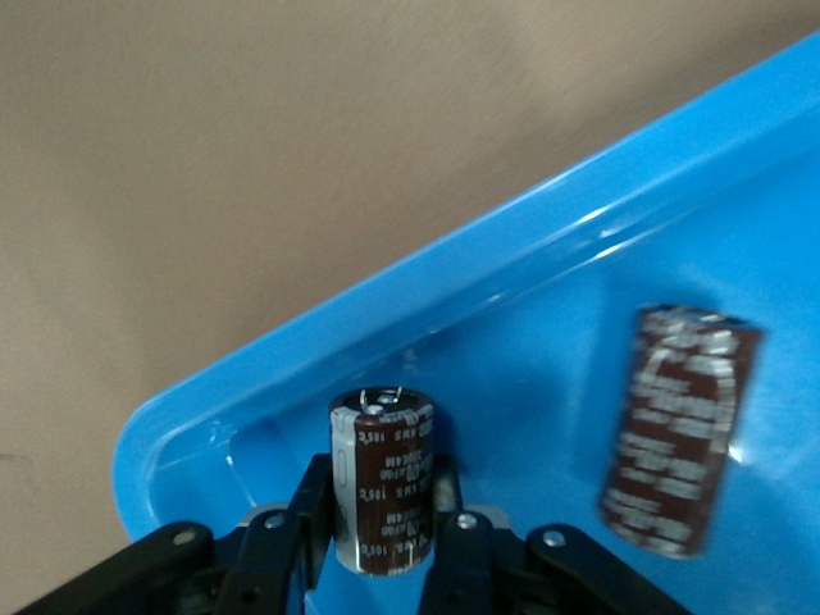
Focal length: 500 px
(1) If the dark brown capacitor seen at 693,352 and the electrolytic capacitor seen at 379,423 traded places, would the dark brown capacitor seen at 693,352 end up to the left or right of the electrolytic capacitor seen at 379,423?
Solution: Left.
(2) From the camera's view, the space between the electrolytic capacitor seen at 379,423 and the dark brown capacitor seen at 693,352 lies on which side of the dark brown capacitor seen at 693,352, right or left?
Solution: Left.
